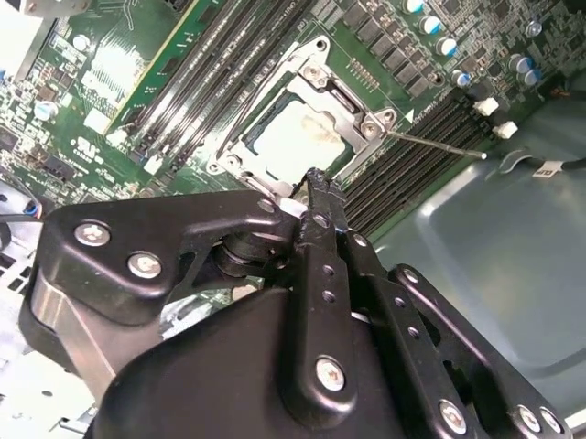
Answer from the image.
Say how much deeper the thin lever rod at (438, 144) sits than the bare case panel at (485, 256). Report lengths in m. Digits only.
0.030
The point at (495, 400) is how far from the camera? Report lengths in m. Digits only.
0.083
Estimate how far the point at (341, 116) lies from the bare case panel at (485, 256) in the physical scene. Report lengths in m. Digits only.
0.107
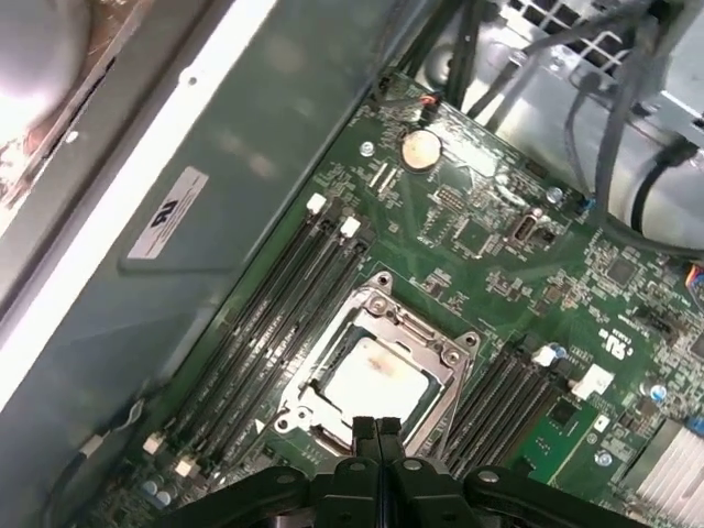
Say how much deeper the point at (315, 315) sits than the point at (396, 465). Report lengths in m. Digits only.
0.114
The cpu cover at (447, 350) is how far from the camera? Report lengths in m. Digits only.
0.224
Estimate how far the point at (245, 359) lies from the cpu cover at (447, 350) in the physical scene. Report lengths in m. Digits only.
0.106
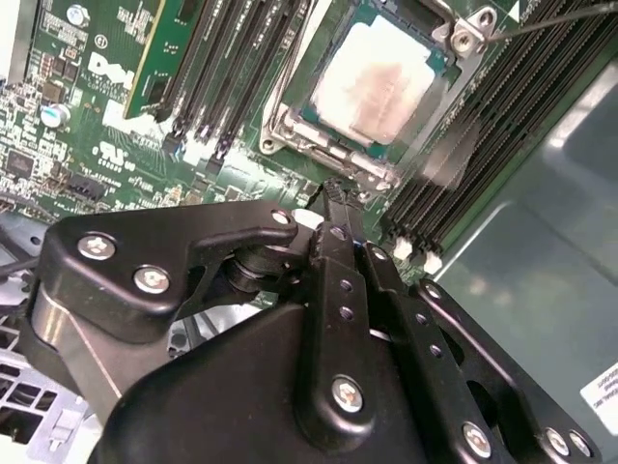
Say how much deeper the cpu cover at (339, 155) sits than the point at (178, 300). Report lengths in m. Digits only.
0.116
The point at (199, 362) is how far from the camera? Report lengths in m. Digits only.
0.062
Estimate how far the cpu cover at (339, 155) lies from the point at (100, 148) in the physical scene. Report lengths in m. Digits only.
0.115
